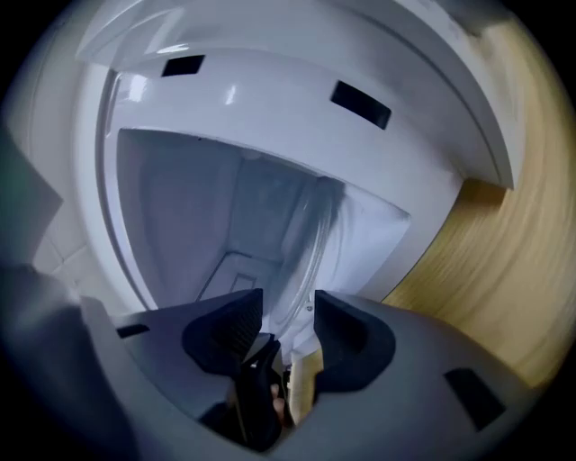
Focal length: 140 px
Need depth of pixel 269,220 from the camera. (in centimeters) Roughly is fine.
The camera is 35 cm from pixel 269,220.
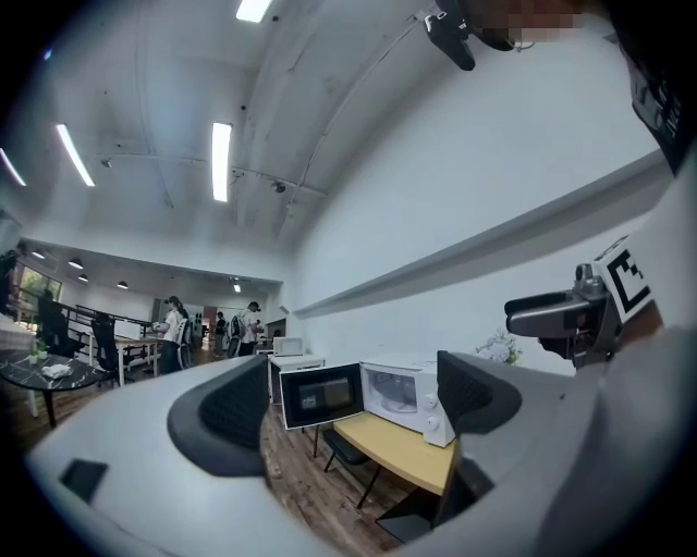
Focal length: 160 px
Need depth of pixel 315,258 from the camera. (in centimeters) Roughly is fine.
The camera is 227 cm from pixel 315,258.
